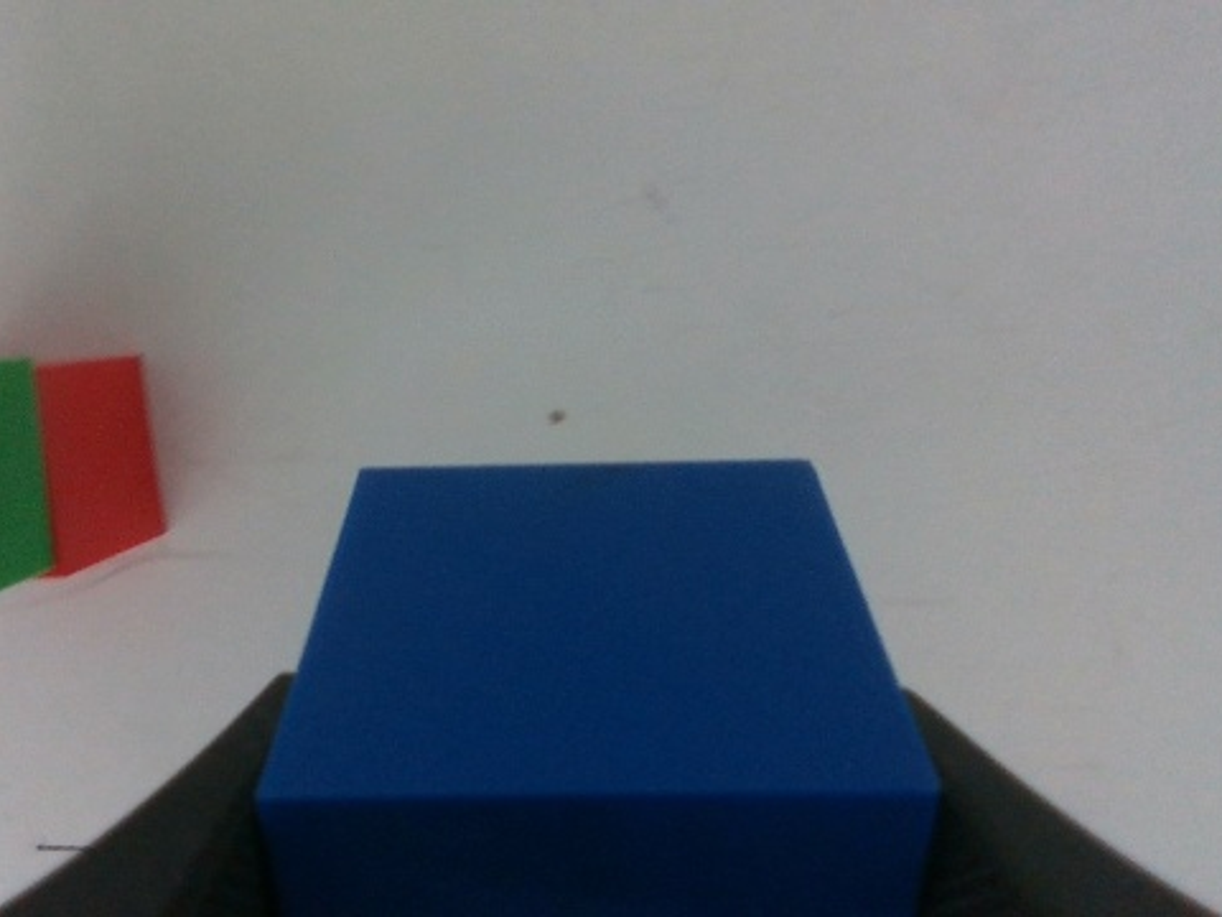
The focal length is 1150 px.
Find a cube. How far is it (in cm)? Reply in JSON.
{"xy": [599, 668], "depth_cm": 10.2}
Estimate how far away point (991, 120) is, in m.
0.27
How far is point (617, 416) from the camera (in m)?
0.29
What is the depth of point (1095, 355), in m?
0.27
